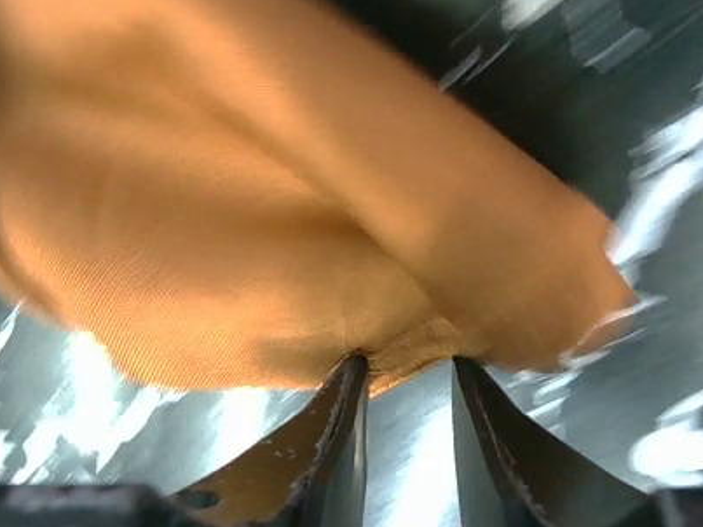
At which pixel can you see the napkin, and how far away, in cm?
[203,191], 12.8 cm

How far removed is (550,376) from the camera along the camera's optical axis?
14.5cm

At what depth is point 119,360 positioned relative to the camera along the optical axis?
0.150m

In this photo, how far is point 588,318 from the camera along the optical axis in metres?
0.120

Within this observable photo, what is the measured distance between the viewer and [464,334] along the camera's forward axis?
12.1cm

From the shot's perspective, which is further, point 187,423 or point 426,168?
point 187,423

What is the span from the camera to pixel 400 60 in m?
0.115

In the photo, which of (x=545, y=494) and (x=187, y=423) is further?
(x=187, y=423)

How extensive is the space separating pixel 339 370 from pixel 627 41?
3.08 inches

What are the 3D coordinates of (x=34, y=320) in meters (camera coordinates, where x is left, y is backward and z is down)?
(0.083, -0.188, 0.015)

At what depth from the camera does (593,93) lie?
0.116m

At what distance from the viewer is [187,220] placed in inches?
5.14

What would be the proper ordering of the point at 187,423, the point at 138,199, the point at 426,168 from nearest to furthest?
the point at 426,168 < the point at 138,199 < the point at 187,423

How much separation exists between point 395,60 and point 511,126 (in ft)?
0.084

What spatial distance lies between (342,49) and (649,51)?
5.1 cm

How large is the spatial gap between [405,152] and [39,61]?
69 millimetres

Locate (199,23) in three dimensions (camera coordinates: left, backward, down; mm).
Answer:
(24, -112, -38)

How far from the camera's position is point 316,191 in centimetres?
12.1
